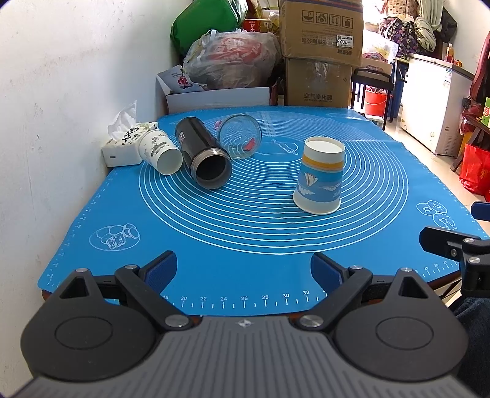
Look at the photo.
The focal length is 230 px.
The longest side of the white paper cup near (317, 194) is approximately 10.0 centimeters.
When the white paper cup near (317, 194) and the red bucket near (375, 101) are compared by camera distance, the farther is the red bucket.
